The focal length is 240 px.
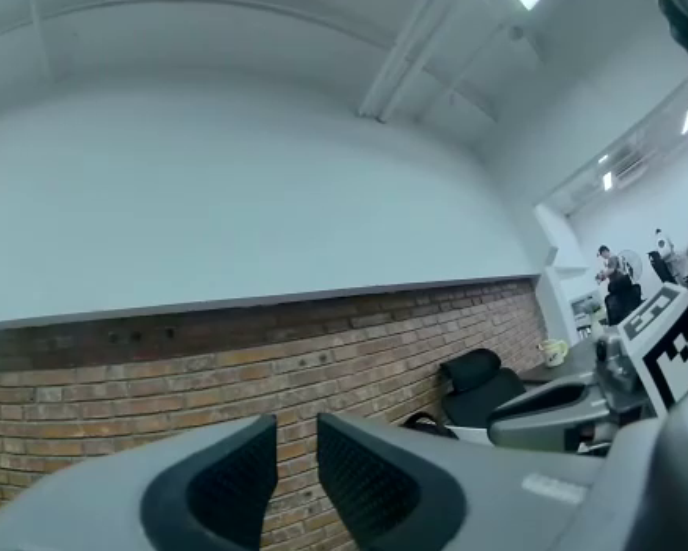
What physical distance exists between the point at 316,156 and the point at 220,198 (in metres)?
0.579

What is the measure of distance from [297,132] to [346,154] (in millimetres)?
289

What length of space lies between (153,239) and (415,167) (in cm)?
163.4

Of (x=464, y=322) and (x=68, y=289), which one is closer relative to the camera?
(x=68, y=289)

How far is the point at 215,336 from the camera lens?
2.283ft

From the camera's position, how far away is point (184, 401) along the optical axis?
0.558 metres

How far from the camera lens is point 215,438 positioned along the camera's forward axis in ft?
0.214

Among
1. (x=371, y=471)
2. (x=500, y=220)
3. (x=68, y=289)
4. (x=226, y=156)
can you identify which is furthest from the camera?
(x=500, y=220)

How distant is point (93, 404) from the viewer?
40.0cm

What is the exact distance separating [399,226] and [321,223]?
44.4cm

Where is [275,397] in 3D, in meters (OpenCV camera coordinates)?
(-0.217, 0.412, 0.705)

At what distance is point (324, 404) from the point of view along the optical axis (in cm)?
77.7

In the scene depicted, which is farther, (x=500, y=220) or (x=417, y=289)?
(x=500, y=220)

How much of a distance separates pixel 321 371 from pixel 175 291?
1.885ft

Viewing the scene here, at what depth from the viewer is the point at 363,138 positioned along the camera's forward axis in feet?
4.826

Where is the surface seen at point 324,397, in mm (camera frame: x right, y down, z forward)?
(-58, 441, 788)

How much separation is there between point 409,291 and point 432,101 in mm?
1948

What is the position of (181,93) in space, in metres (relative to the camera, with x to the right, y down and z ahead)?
(-0.813, -1.039, 0.948)

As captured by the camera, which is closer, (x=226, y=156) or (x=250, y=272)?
(x=250, y=272)

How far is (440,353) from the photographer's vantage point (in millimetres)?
1166

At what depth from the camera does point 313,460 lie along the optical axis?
0.666 meters

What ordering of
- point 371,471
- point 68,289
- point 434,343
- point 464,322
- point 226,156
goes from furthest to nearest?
point 464,322
point 434,343
point 226,156
point 68,289
point 371,471

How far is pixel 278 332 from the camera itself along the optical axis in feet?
2.671
